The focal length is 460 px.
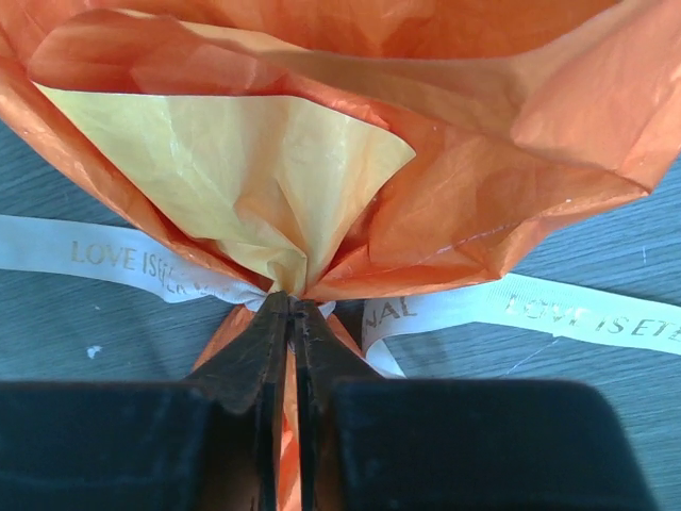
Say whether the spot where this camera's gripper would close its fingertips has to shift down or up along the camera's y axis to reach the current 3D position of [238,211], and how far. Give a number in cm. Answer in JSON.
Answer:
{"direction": "up", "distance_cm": 3.1}

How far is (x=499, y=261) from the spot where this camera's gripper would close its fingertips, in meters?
0.07

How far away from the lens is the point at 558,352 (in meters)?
0.22

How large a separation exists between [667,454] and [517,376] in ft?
0.29

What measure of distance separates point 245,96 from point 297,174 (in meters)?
0.03

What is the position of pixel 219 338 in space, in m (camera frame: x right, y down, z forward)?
(-0.057, 0.039, 0.213)

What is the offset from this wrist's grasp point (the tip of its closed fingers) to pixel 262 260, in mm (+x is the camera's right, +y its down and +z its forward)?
(-9, -16, 2)

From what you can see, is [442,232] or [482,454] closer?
[482,454]

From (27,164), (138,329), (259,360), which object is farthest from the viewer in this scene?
(138,329)

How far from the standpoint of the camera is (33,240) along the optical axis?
20.2 cm

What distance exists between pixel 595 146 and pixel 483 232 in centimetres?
3.9

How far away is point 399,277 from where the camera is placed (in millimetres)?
156

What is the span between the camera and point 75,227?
0.20 m

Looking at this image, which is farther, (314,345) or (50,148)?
(50,148)

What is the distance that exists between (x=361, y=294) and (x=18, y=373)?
0.21 metres

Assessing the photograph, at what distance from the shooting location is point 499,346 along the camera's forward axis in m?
0.22

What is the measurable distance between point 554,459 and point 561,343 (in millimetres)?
201

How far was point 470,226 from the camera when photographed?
0.494 ft

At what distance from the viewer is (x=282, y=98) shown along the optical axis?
0.431 ft

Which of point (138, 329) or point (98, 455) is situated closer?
point (98, 455)

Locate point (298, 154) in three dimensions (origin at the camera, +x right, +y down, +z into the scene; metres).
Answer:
(-0.013, -0.030, 0.136)

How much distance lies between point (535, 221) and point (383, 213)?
1.82 inches

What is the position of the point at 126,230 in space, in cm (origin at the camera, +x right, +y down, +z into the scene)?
(-9.6, -1.1, 19.8)

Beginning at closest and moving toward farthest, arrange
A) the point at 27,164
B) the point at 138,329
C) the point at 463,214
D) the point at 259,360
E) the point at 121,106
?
the point at 259,360 → the point at 121,106 → the point at 463,214 → the point at 27,164 → the point at 138,329

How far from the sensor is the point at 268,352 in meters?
0.10

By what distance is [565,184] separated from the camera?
5.62 inches

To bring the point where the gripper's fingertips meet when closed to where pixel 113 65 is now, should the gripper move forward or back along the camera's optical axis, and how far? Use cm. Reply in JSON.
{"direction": "back", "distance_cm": 1.9}
